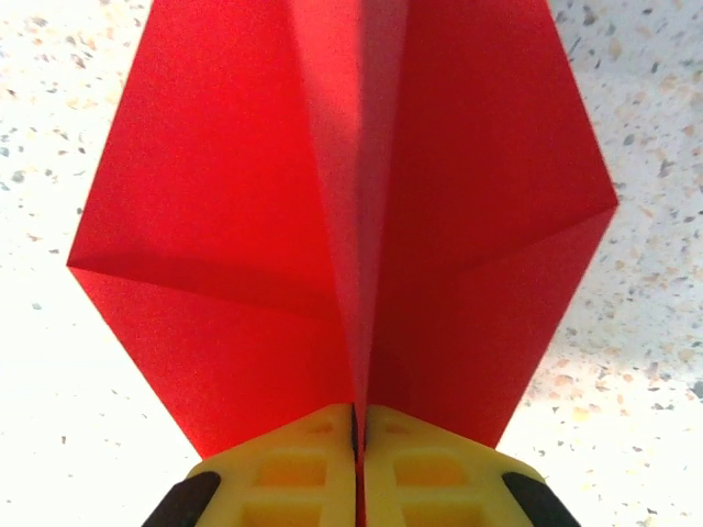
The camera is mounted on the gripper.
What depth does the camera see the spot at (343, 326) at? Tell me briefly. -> The spot at (343, 326) is at a depth of 98 mm.
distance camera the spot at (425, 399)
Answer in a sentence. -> Relative to the camera, the spot at (425, 399) sits at a depth of 100 mm.
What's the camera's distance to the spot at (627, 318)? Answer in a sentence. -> The distance from the camera to the spot at (627, 318) is 99 mm.
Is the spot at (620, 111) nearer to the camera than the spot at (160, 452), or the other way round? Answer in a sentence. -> The spot at (160, 452) and the spot at (620, 111) differ in depth, and the closer of them is the spot at (620, 111).
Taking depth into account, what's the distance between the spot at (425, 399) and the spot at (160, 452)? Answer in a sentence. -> The straight-line distance between the spot at (425, 399) and the spot at (160, 452) is 80 mm.
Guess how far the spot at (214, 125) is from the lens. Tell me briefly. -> The spot at (214, 125) sits 95 mm from the camera.
